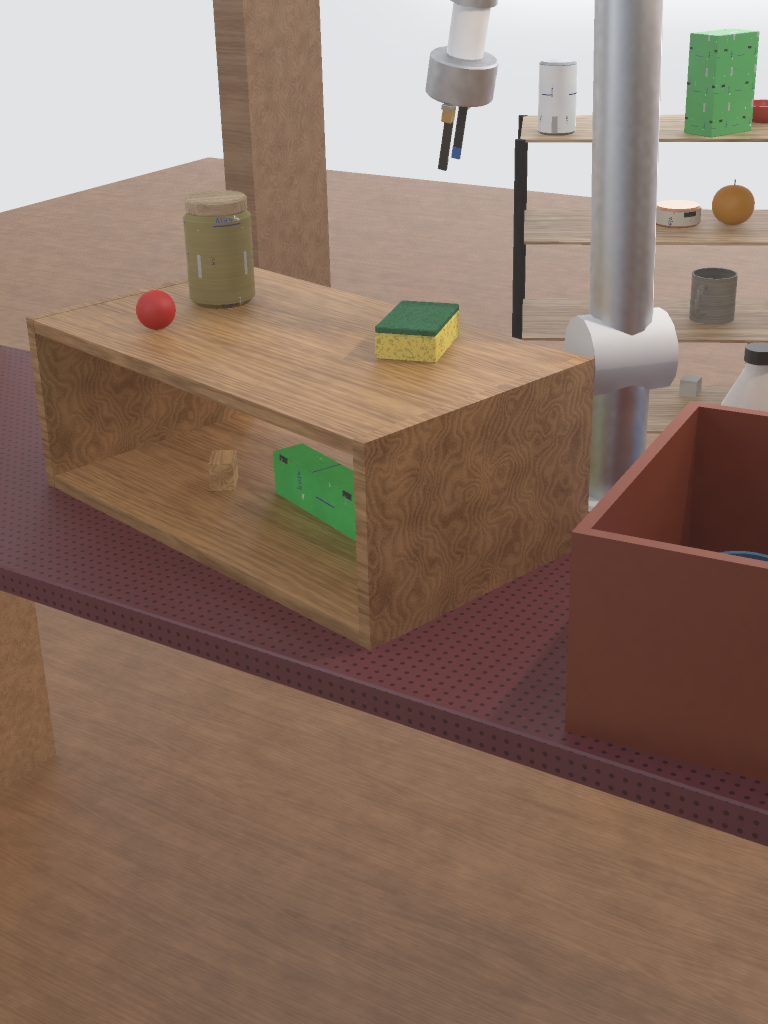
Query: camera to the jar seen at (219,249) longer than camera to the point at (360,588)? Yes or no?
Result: Yes
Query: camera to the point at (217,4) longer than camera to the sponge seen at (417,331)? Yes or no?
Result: Yes
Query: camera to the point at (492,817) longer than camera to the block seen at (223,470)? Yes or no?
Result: Yes
